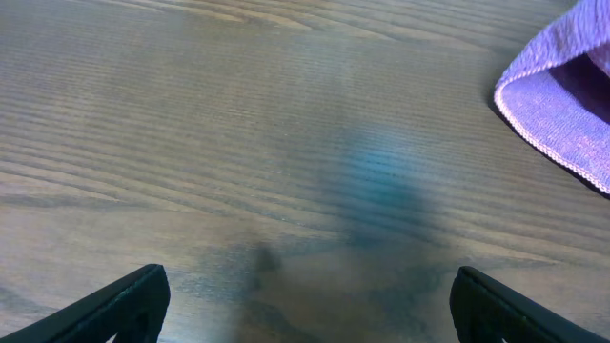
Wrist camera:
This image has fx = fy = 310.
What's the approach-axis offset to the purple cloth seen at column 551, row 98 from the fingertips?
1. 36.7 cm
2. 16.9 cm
2
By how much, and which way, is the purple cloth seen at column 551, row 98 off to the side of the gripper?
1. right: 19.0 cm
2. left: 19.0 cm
1
